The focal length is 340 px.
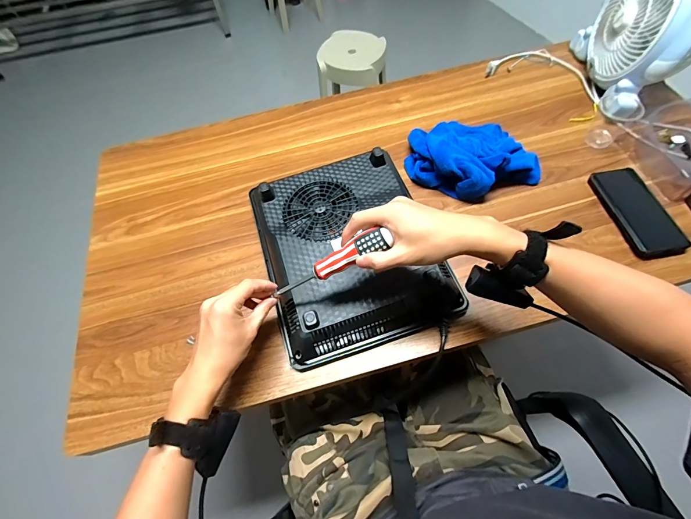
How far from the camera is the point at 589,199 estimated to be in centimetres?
59.8

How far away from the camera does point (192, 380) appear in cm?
37.7

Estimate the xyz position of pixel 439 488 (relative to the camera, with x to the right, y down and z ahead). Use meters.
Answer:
(0.145, 0.354, 0.523)

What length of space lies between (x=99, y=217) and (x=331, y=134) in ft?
1.570

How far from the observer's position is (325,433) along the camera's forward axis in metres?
0.588

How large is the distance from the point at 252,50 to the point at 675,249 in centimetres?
259.4

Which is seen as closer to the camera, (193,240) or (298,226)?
(298,226)

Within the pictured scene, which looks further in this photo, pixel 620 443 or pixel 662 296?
pixel 620 443

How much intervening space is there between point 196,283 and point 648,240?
2.461 feet

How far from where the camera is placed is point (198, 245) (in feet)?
1.975

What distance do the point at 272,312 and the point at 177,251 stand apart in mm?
221

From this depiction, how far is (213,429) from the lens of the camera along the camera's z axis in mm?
390

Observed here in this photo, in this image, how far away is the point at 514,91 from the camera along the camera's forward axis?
76.0 cm

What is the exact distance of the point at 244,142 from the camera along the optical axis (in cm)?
71.6

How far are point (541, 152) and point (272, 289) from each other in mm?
571

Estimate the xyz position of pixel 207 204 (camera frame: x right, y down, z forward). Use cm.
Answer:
(-26.3, -10.5, 64.4)

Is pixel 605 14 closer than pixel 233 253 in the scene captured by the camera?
No

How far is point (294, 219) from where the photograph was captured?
1.811 ft

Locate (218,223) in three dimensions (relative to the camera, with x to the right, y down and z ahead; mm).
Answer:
(-232, -66, 619)

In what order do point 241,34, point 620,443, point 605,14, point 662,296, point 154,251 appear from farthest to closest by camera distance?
point 241,34, point 605,14, point 154,251, point 620,443, point 662,296

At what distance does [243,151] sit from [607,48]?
0.766 metres

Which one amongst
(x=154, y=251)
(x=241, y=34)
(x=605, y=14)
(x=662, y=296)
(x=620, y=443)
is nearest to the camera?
(x=662, y=296)

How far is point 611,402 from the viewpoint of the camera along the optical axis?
73.2 cm
